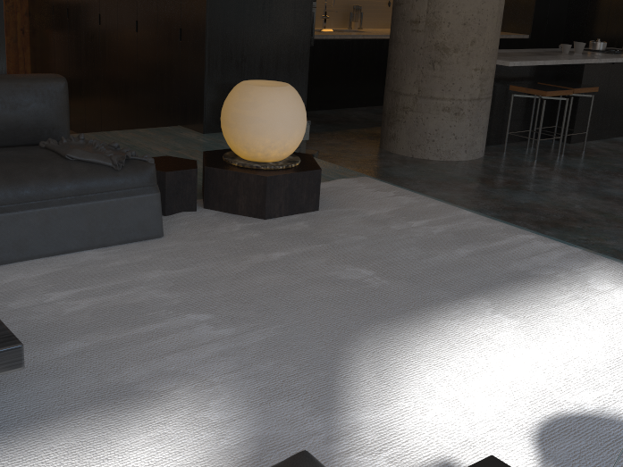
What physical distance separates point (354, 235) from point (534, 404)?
1607 millimetres

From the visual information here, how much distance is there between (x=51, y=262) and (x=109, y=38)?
4.27 metres

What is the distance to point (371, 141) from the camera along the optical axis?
847 centimetres

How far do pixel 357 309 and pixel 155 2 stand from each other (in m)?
4.17

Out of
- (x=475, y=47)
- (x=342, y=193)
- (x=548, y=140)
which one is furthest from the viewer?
(x=548, y=140)

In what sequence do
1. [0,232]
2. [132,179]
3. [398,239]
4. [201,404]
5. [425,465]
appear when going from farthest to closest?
[398,239], [132,179], [0,232], [201,404], [425,465]

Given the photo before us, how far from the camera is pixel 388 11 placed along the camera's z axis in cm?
1179

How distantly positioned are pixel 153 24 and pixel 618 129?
19.5 feet

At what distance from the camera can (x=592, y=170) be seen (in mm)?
7822

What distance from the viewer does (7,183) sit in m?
3.18

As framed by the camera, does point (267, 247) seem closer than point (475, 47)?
Yes

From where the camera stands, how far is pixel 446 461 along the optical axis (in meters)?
2.14

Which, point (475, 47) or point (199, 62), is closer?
point (199, 62)

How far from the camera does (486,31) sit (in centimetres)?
752

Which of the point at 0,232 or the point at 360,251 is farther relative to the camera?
the point at 360,251

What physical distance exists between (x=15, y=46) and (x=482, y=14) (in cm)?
494

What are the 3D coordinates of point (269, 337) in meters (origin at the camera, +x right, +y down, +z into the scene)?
(-0.15, 0.36, 2.77)

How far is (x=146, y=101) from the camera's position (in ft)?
22.0

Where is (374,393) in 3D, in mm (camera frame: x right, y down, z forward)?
(195, 492, 2450)

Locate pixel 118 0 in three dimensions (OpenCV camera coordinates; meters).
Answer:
(-1.68, -2.03, 6.82)

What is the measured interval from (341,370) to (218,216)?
5.47 feet

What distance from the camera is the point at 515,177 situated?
24.0ft

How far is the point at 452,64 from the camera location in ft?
24.7
